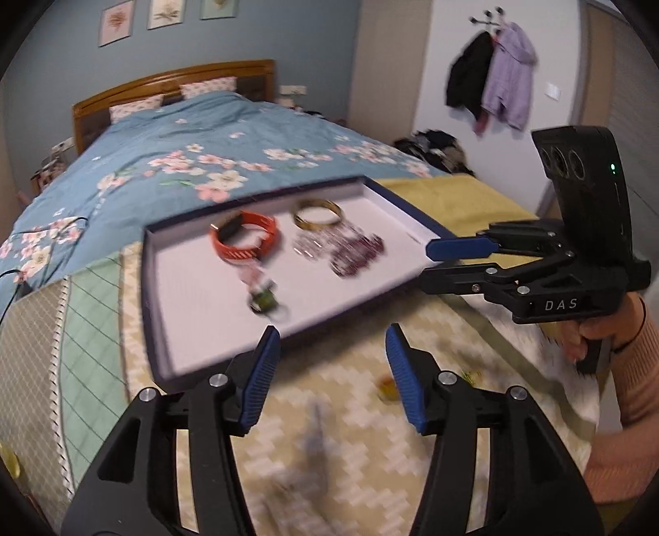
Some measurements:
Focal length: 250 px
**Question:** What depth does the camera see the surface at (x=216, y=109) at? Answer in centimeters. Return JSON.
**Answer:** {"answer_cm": 131.6}

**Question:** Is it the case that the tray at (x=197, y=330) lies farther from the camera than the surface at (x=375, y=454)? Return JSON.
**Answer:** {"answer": true}

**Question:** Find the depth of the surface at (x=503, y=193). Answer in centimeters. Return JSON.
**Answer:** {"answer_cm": 134.2}

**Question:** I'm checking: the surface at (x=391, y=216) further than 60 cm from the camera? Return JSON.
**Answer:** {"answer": false}

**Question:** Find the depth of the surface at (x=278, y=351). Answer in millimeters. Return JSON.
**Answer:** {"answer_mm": 114}

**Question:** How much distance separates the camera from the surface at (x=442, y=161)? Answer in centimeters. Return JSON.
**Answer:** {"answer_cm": 142.2}

